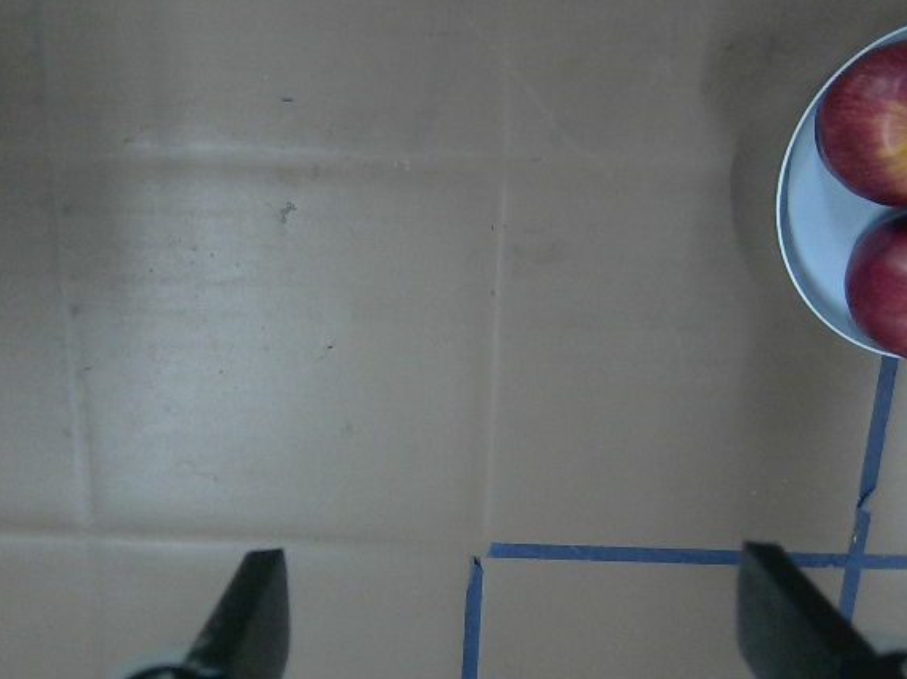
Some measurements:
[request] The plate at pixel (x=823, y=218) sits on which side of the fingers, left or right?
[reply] right
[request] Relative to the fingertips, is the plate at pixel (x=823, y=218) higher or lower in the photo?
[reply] higher
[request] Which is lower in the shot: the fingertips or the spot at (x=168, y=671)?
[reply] the spot at (x=168, y=671)
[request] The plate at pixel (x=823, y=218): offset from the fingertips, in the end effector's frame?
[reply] right 19.2 centimeters, up 7.3 centimeters, forward 25.9 centimeters
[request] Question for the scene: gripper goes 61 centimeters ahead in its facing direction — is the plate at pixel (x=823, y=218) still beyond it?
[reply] nope
